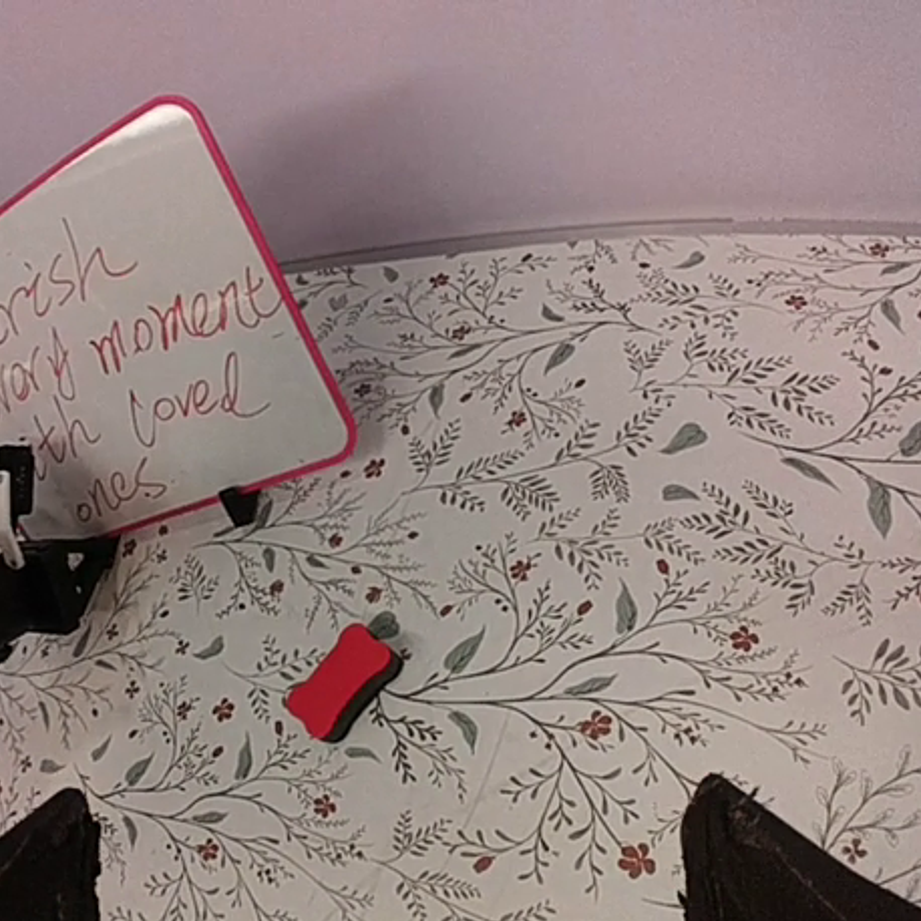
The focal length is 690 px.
Input: Viewed in portrait after a clockwise quarter-turn, does the whiteboard at pixel [117, 326] lie toward the top or bottom?
Output: top
Input: Comparing the red eraser with the whiteboard at pixel [117, 326], is it an error to call the red eraser the smaller one?
Output: no
Input: If each had a box made to fit it snugly and you swapped their boxes, which would rattle around loosely, the whiteboard at pixel [117, 326] or the red eraser?
Output: the red eraser
